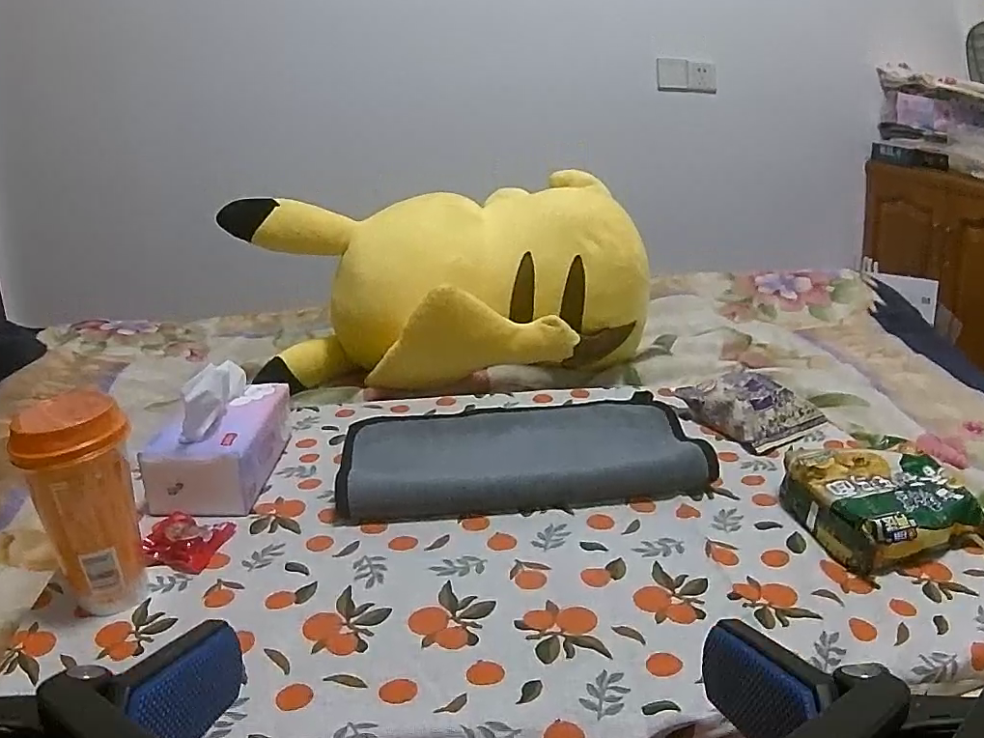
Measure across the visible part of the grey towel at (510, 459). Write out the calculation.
Physical size: about 30.6 cm
Endpoints: (336, 474), (710, 443)
Apparent size = sqrt((710 - 336)^2 + (474 - 443)^2) = 375 px
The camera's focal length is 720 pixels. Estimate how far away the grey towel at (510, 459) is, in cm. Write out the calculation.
Depth = focal length * physical size / apparent size = 720 * 30.6 / 375 = 58.8 cm
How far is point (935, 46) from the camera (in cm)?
164.1
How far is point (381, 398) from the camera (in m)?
0.816
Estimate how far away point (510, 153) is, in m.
1.777
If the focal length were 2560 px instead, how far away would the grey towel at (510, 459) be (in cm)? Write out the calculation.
Depth = focal length * physical size / apparent size = 2560 * 30.6 / 375 = 208.9 cm
